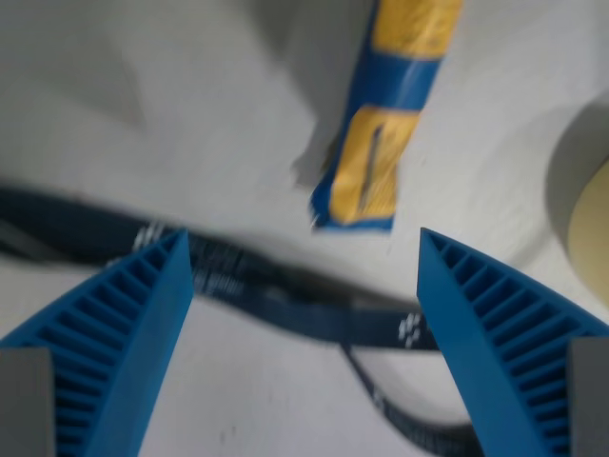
Of the surface at (354,187) and the surface at (496,408), the one with the larger depth is the surface at (354,187).
The image puts the surface at (329,23) at a depth of 24.6 centimetres.
For the surface at (6,134) versus the surface at (437,407), closer to the camera is the surface at (6,134).
Comparing how far the surface at (173,59) and the surface at (351,266) are from the camera, the farther is the surface at (351,266).
The surface at (354,187) and the surface at (351,266) sit about 6.0 centimetres from each other.
